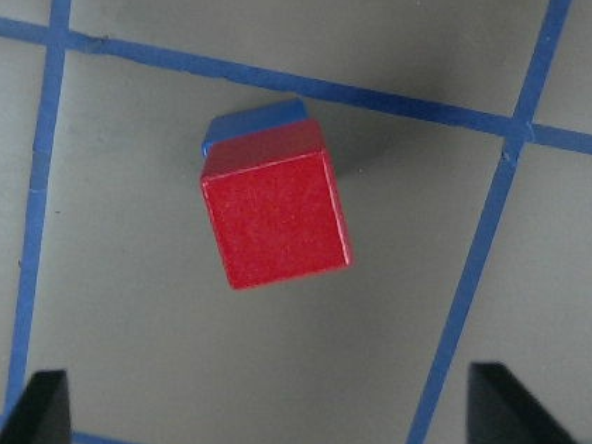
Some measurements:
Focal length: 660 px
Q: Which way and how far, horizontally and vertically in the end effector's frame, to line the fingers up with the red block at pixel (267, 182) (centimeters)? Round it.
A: right 1 centimeter, then up 3 centimeters
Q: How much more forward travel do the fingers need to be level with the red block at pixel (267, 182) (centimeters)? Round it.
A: 9 centimeters
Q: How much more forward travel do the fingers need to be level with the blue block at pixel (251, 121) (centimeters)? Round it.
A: 15 centimeters
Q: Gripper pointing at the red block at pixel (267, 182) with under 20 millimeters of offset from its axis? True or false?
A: false
